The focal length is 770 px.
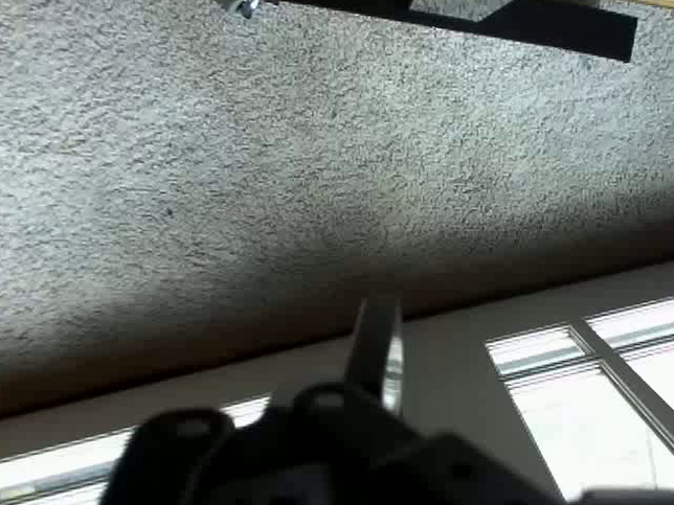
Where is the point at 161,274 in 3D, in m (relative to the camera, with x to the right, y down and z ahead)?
(-0.276, 0.035, 1.305)

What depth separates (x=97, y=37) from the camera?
122.2 centimetres

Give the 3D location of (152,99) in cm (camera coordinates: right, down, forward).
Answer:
(-27.8, -23.6, 124.2)

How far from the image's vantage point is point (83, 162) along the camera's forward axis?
1.268 m

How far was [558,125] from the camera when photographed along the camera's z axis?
122.4 centimetres

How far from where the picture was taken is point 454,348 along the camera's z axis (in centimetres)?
107.7

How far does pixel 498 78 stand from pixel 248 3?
40.3 cm

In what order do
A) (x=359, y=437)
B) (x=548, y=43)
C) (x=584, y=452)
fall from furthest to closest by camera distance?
1. (x=548, y=43)
2. (x=584, y=452)
3. (x=359, y=437)

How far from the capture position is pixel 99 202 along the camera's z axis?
128.1cm

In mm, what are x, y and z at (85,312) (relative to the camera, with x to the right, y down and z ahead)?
(-396, 95, 1324)

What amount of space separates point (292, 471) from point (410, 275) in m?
1.185

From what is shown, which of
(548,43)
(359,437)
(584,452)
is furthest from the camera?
(548,43)

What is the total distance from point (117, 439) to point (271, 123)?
0.515 meters

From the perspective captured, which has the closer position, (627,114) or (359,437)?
(359,437)

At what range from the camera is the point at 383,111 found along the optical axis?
4.046 ft

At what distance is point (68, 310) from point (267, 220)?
1.137 ft

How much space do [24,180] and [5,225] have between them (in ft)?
0.256

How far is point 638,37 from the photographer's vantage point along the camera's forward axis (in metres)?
1.187

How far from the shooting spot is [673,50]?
3.897 feet

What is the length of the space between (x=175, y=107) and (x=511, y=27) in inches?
20.91

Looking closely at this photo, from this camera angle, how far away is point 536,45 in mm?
1199

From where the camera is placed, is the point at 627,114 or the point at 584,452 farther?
the point at 627,114
